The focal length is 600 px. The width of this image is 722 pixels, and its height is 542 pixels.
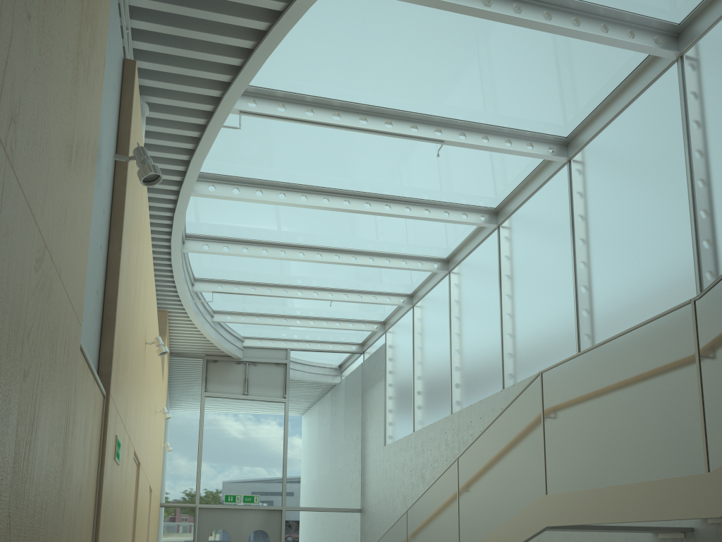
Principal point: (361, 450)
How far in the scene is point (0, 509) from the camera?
4.52 ft

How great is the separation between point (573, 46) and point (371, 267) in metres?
4.83

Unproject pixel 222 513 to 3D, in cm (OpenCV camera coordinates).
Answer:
(-320, 145, 1383)

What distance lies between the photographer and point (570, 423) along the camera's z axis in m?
4.47

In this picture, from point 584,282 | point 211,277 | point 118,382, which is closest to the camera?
point 118,382

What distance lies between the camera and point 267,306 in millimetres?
12498

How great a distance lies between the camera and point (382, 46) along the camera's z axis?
18.7 ft

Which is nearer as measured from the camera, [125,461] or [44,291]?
[44,291]

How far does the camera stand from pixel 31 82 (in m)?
1.43

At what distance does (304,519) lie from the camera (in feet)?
47.0

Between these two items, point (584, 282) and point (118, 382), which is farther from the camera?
point (584, 282)

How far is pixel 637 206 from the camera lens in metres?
6.15

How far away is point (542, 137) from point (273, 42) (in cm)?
372

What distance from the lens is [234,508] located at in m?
13.9

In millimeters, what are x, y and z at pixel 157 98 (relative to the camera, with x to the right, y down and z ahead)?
(-1878, -3248, 5532)

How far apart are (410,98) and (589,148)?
2222 mm

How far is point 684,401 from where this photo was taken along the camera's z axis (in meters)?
3.46

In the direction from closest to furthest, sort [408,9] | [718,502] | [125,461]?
[718,502], [125,461], [408,9]

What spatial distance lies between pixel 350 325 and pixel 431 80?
25.9 ft

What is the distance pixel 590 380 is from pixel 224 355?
11322 mm

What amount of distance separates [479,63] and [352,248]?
4211 millimetres

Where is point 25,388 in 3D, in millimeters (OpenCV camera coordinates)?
(-859, -159, 1534)

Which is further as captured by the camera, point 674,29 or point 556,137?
point 556,137
